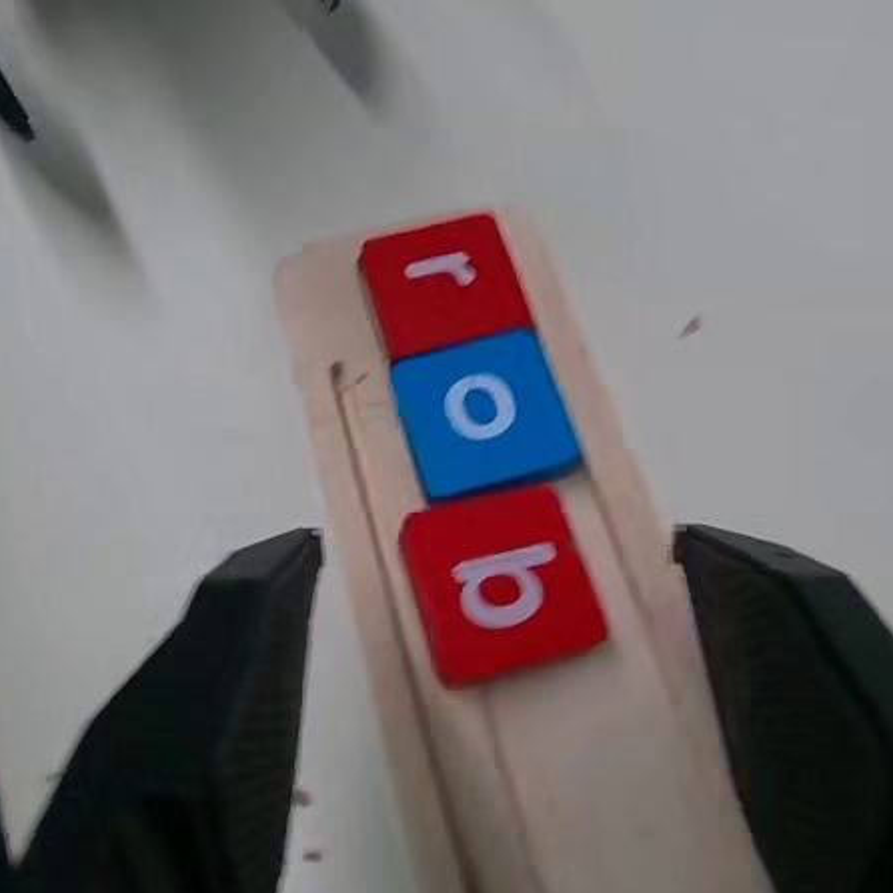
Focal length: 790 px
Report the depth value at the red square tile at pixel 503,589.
14.8 cm

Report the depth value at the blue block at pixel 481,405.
16.3 cm

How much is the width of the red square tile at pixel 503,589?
3.2 cm

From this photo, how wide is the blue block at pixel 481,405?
3.3 cm

